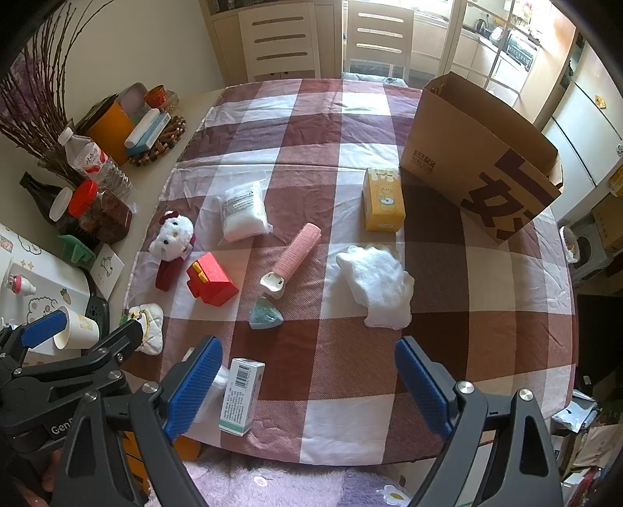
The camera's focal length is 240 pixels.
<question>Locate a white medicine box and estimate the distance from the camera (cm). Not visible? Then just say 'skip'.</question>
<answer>241,395, 23.5 cm</answer>
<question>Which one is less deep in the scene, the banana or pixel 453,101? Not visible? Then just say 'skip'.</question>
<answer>skip</answer>
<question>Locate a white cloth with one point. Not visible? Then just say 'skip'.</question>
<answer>379,286</answer>
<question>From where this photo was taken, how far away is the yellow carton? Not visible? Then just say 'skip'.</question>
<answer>Roughly 29.4 cm</answer>
